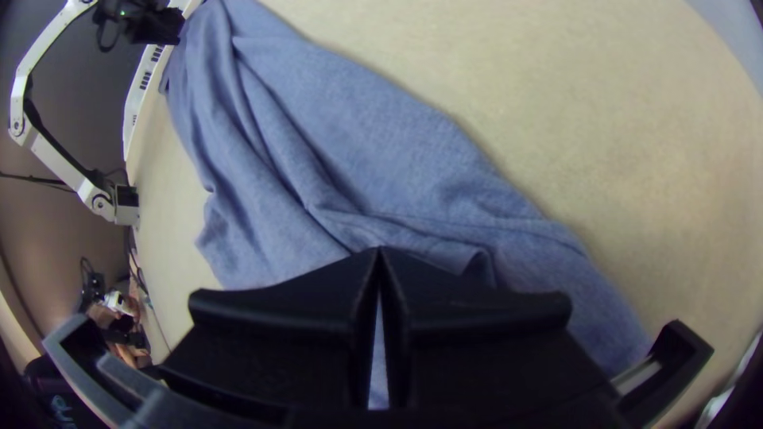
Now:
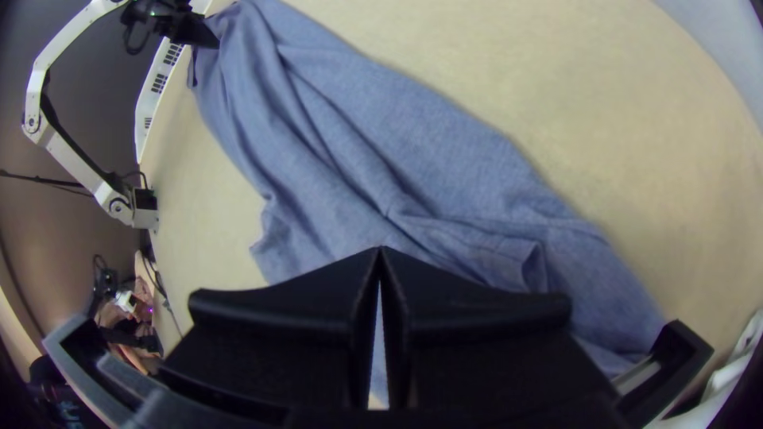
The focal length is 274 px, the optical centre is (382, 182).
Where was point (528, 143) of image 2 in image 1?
[479, 124]
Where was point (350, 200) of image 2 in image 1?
[273, 193]
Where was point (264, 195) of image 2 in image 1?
[207, 187]
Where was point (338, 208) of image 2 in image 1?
[262, 202]
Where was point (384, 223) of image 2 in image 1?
[304, 218]
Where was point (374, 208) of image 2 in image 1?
[297, 201]
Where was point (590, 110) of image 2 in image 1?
[562, 82]
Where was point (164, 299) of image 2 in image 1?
[145, 296]
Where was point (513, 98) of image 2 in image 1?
[462, 71]
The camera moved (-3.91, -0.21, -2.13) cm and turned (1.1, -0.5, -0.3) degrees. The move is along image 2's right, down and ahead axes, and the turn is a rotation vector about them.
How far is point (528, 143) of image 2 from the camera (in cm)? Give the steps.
Same point in image 1: (479, 124)
Lens distortion: too large to triangulate
Depth ≈ 14.7 cm
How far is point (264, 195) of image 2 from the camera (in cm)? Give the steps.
Same point in image 1: (207, 187)
Lens distortion: too large to triangulate
Depth ≈ 19.7 cm
